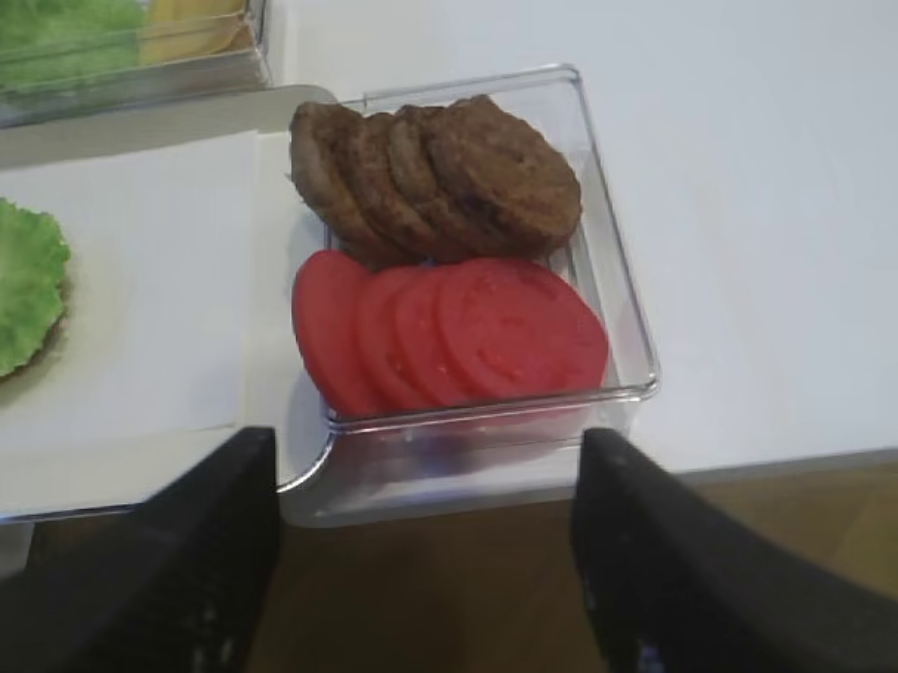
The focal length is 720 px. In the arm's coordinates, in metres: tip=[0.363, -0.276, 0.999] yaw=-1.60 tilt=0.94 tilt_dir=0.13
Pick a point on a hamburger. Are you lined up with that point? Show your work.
Hamburger: pixel (3, 293)
Where the gripper would land, going straight down: (522, 642)
Offset right in the picture: about -0.251 m
Offset up in the picture: about 0.168 m
Picture right, in the arm's axes = (cos(yaw), sin(yaw)) = (cos(-1.60), sin(-1.60)) = (-0.029, -1.000)
Picture up, in the arm's axes = (-sin(yaw), cos(yaw)) = (1.000, -0.029)
Move = offset right * picture right + offset up * picture up = -0.251 * (-0.029, -1.000) + 0.168 * (1.000, -0.029) = (0.175, 0.246) m
New position = tip + move = (0.363, -0.276) + (0.175, 0.246) = (0.538, -0.030) m
Distance to move = sqrt(0.175^2 + 0.246^2) = 0.302 m
Lined up (within 0.02 m)? 0.302 >= 0.02, so no
